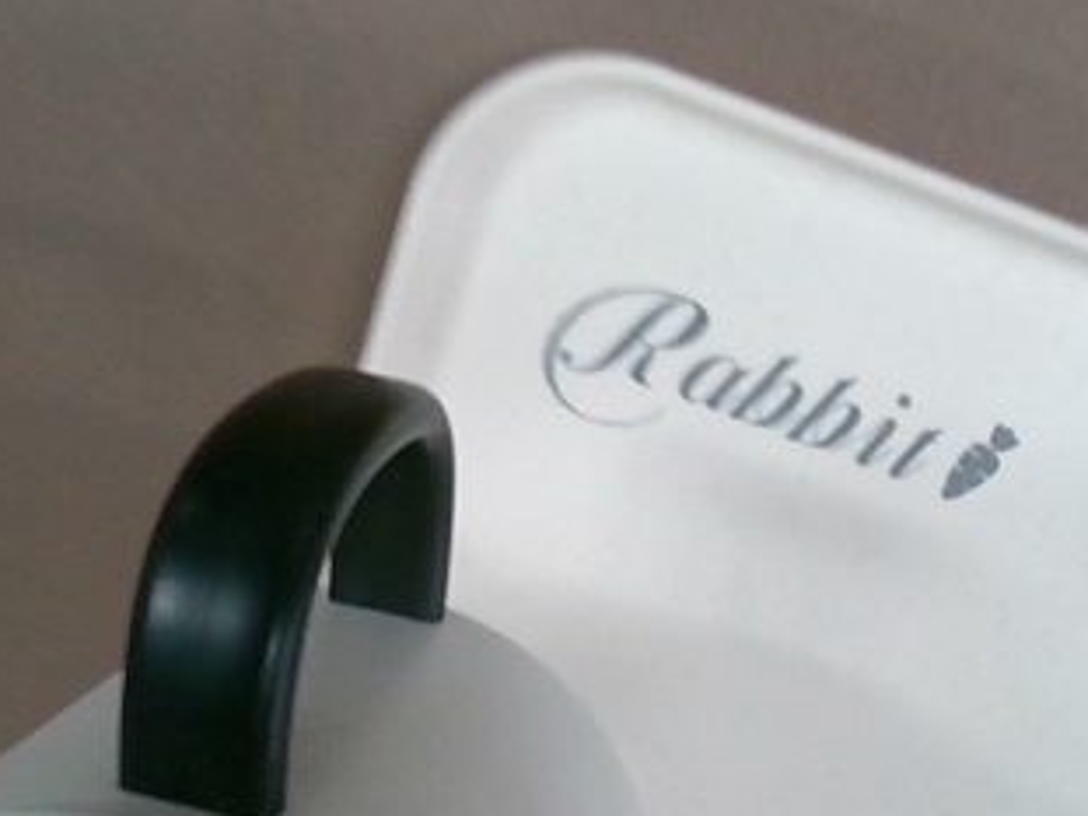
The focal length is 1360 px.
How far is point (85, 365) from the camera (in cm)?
26.0
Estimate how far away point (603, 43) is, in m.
0.234
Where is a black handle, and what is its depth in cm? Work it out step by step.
Position in the image: (337, 464)
Edges: (236, 814), (347, 372)
Size in pixels = √((347 - 236)² + (814 - 372)²) = 456 px
Actual size ≈ 4.8 cm
Distance from the camera = focal length · actual size / size in pixels = 1360 · 4.8 / 456 = 14.3 cm
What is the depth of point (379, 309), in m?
0.247
